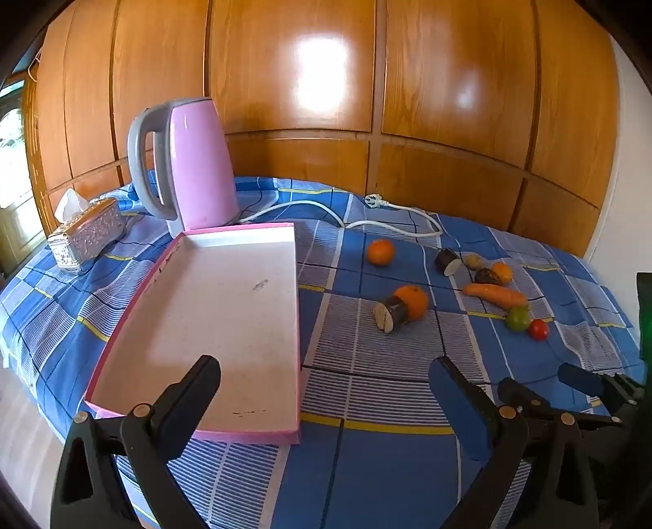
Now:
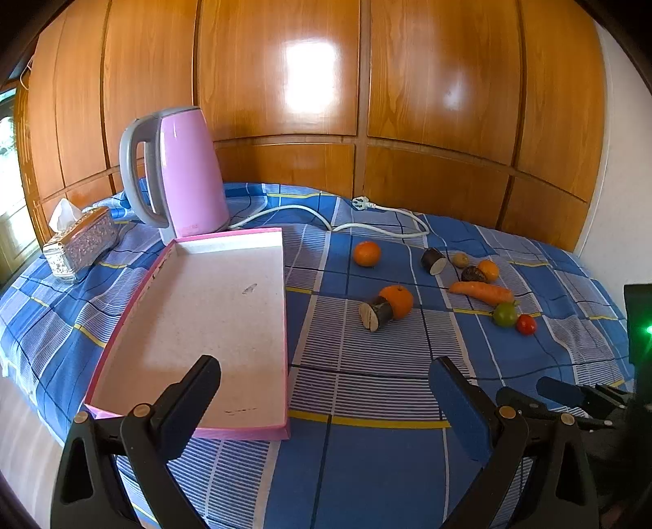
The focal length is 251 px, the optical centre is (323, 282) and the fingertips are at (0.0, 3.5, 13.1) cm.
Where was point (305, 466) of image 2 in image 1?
[315, 472]
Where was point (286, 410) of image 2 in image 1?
[298, 414]
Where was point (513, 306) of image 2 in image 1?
[526, 310]
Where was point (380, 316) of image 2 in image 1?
[395, 318]
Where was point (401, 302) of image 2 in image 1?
[416, 303]
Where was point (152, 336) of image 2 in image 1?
[158, 331]
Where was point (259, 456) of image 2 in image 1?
[267, 460]
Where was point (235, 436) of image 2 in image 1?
[243, 439]
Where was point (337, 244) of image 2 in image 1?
[350, 242]
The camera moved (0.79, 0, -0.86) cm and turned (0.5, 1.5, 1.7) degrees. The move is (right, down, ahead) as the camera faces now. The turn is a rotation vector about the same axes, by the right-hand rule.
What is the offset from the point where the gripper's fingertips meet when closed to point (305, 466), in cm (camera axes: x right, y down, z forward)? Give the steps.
Same point in image 1: (315, 472)
Lens distortion: too large to triangulate
Depth ≈ 14.0 cm
Right of the camera ≈ -1.3 cm
Down from the camera ≈ 12.9 cm
From the fingertips = (right, down, depth) − fingertips = (-1.3, 12.9, 14.0) − (0.0, 3.5, 13.1) = (-1.3, 9.4, 0.9) cm
Is that point where the fingertips would close? no
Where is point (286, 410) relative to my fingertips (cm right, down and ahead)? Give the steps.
Same point in image 1: (298, 414)
Lens distortion: too large to triangulate
Depth ≈ 14.7 cm
Right of the camera ≈ -2.4 cm
Down from the camera ≈ 8.4 cm
From the fingertips = (right, down, depth) − fingertips = (-2.4, 8.4, 14.7) − (0.0, 3.5, 13.1) = (-2.4, 4.9, 1.6) cm
Is that point where the fingertips would close? no
